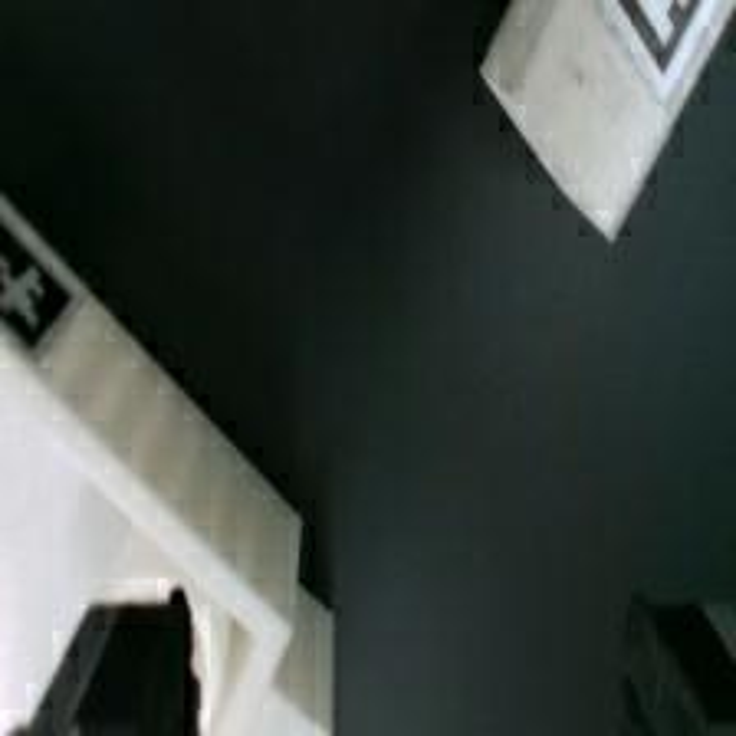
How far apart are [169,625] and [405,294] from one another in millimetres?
89

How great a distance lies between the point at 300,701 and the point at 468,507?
0.061 m

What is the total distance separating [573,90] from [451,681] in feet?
0.397

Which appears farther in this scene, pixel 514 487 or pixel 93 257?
pixel 514 487

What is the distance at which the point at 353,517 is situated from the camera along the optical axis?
0.545ft

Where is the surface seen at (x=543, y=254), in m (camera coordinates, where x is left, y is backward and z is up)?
(-0.049, -0.149, 0.017)

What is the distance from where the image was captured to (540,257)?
14.9 centimetres

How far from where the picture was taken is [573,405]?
0.160 m

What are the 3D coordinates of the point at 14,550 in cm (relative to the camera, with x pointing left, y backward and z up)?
(11.1, -16.1, -3.3)

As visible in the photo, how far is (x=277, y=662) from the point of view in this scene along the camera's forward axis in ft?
0.491

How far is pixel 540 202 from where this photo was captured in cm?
14.6

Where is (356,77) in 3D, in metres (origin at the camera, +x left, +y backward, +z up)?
(0.004, -0.136, 0.042)

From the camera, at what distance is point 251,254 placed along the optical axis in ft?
0.476

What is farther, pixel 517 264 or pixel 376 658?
pixel 376 658

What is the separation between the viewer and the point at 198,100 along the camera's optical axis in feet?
0.444

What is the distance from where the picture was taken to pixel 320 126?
13.8cm

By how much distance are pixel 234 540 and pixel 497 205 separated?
8.8 centimetres

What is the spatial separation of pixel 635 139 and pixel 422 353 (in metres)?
0.065

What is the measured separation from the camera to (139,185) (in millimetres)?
139

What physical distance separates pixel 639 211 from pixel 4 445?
0.617 feet

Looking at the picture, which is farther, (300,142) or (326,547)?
(326,547)
